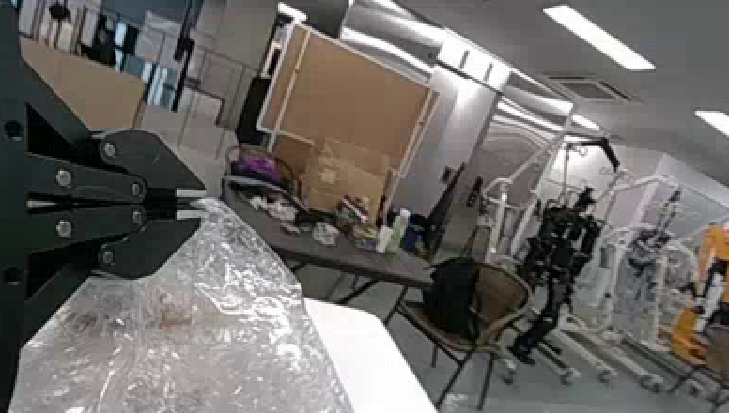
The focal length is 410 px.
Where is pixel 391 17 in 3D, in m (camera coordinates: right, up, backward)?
(0.267, 1.858, -3.967)

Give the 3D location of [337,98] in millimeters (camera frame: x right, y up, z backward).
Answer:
(-234, 930, -3499)

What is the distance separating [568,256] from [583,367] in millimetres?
1120

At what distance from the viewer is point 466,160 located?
4.746 m

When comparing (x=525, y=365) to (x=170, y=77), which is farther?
(x=170, y=77)

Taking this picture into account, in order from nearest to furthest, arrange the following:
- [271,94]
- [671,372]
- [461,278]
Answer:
[461,278] → [271,94] → [671,372]

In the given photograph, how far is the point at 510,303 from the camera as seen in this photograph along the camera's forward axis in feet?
7.005

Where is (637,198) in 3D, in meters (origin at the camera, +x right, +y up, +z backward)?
(3.789, 0.118, -5.572)

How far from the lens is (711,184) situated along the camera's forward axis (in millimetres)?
6294

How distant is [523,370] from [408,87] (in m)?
2.541

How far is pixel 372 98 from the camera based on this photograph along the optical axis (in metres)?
3.632

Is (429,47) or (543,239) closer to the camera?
(543,239)

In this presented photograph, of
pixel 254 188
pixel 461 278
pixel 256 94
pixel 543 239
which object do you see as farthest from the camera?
pixel 256 94

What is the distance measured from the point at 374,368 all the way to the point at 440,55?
402.1 cm

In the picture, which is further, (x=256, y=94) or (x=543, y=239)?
(x=256, y=94)

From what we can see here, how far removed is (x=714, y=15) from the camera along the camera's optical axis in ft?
8.856

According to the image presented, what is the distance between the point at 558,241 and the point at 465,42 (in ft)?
8.028

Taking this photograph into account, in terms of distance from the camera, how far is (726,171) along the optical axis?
619.8 cm

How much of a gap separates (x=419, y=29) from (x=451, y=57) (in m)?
0.449

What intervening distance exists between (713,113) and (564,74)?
1562mm

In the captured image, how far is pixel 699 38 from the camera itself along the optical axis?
3016mm

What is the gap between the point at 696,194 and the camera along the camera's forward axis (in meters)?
6.080

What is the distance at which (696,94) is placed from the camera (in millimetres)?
3993
